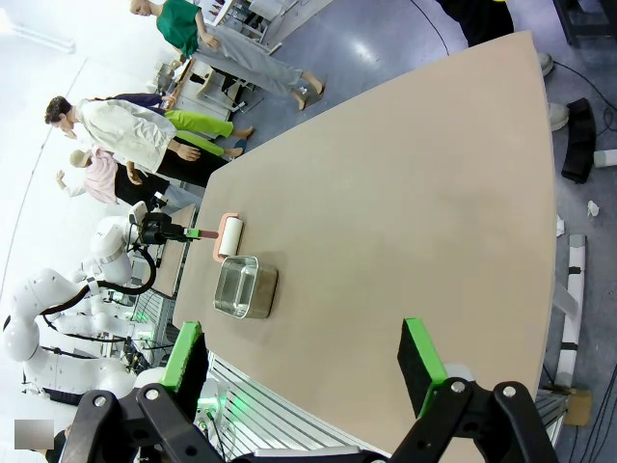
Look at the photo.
### Between the point at (362, 256) and the point at (335, 89), how far is it?
A) 122.7 in B) 83.9 in
B

### If you measured from the camera, how much farther would the point at (335, 89) be than the point at (455, 137)?
A) 48.6 in B) 116.2 in C) 75.1 in D) 31.4 in
C

### Which sits closer to the camera, the point at (126, 221) or the point at (301, 374), in this frame?
A) the point at (301, 374) B) the point at (126, 221)
A

